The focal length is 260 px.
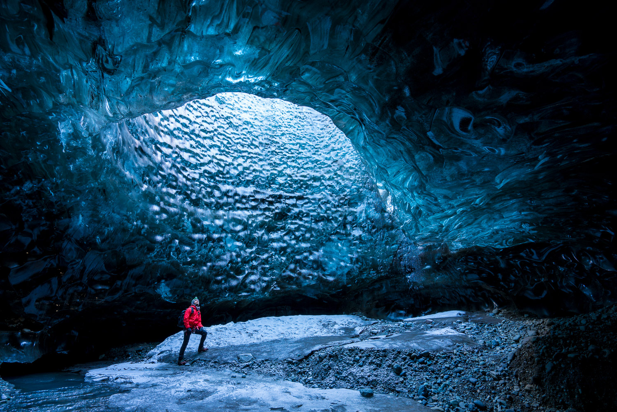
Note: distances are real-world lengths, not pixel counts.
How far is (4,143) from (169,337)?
14.9 ft

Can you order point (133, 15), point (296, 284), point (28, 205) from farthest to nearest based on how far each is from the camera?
1. point (296, 284)
2. point (28, 205)
3. point (133, 15)

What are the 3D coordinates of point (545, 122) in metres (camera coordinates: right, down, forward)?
(2.06, -0.73, 2.29)

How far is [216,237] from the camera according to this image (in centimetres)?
555

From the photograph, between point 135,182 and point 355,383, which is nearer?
point 355,383

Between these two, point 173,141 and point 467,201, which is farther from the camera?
point 173,141

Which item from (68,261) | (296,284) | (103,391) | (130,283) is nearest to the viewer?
(103,391)

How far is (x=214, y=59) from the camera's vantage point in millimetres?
2705

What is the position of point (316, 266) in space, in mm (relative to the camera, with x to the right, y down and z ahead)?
(199, 1429, 6230)

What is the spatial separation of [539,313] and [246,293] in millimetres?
5439

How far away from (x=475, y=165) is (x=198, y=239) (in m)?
4.90

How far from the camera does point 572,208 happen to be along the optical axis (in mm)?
3158

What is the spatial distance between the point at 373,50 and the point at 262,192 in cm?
436

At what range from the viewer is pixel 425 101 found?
251 centimetres

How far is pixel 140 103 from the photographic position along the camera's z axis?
10.0 ft

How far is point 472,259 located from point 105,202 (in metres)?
6.65

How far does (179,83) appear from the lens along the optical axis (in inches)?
115

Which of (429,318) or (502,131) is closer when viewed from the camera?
(502,131)

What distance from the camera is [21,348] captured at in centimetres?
403

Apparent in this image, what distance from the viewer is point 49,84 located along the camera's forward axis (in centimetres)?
266

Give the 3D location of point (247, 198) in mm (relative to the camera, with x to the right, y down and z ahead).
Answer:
(-1415, -170, 6066)

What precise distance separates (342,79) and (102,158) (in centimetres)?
368

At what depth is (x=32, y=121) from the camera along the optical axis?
2.93 m
